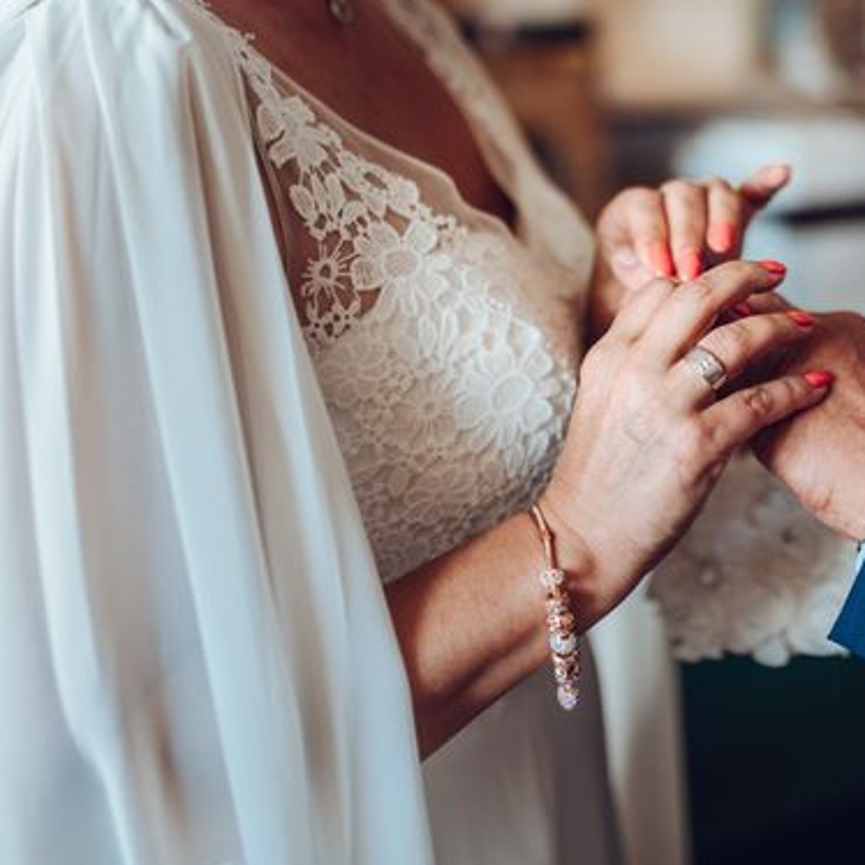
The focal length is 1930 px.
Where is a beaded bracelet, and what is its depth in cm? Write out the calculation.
Pixel: (558, 618)
Opposite edges: (542, 509), (572, 708)
Apparent size = √((572 − 542)² + (708 − 509)²) = 201 px
Physical size ≈ 9.2 cm
Depth = focal length × physical size ÷ apparent size = 1930 × 9.2 ÷ 201 = 88.3 cm
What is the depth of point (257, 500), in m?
0.82
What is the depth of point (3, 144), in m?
0.78
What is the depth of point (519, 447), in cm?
94.5
